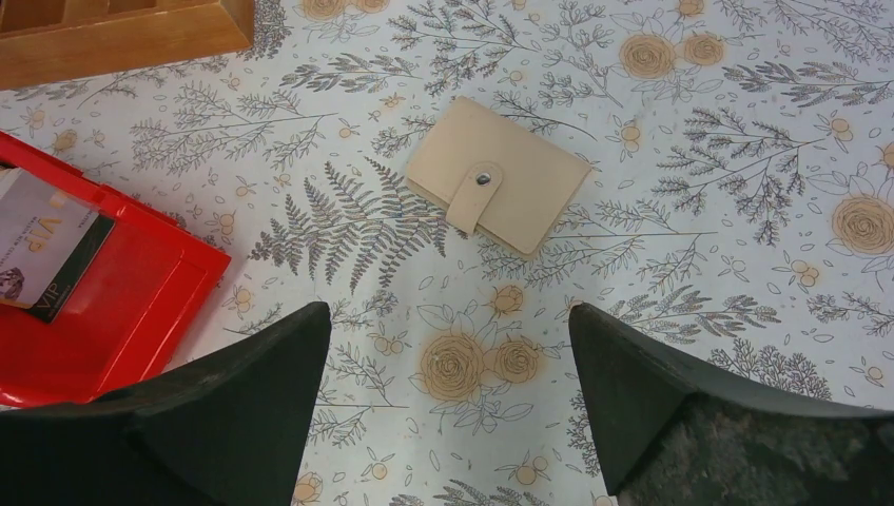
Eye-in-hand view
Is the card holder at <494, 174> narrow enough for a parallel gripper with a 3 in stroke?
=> No.
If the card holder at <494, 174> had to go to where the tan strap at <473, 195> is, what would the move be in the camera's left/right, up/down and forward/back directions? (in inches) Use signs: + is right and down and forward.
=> [-0.5, 0.6, 0.0]
